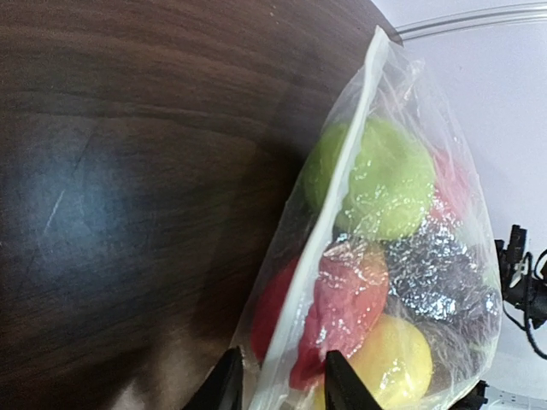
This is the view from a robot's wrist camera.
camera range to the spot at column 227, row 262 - 124 millimetres
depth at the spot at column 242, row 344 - 122 millimetres
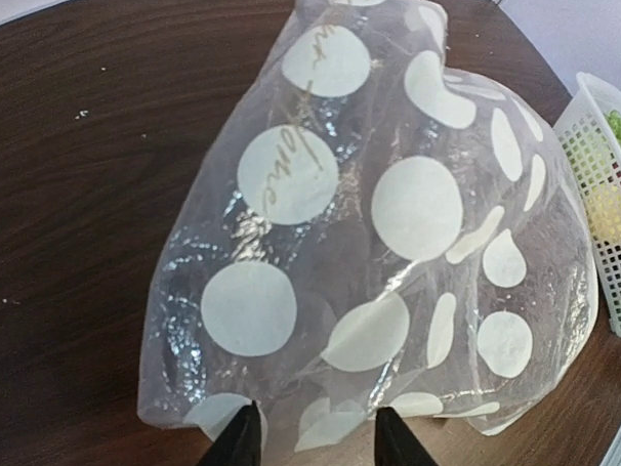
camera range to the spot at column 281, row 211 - 94 millimetres
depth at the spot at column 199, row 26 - 267 millimetres
